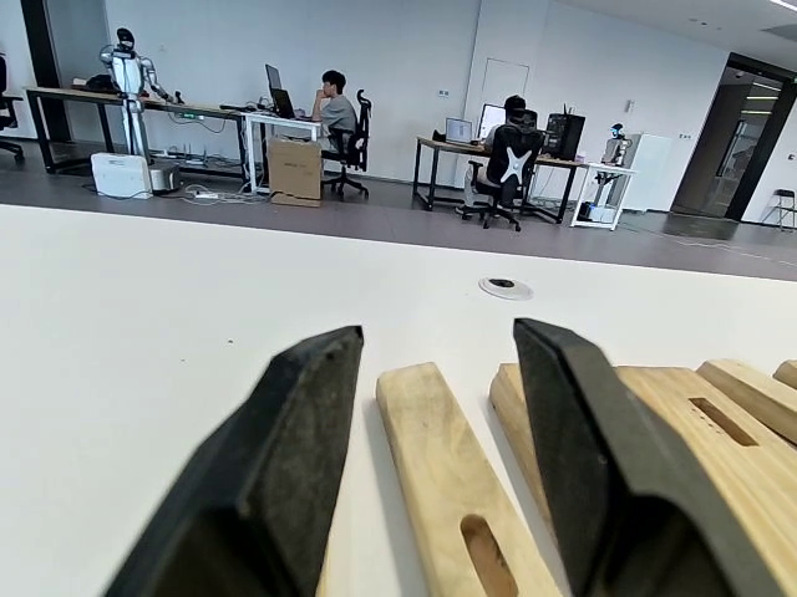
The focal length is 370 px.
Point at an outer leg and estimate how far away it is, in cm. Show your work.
Position in the image: (436, 467)
Edge pixels: (409, 518), (495, 473)
Span in pixels = √((495 − 409)² + (518 − 473)²) = 97 px
Real span ≈ 3.9 cm
Distance = focal length × real span ÷ span in pixels = 370 × 3.9 ÷ 97 = 14.9 cm
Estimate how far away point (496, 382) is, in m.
0.234
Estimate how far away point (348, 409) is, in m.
0.091
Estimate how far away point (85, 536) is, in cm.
13.6
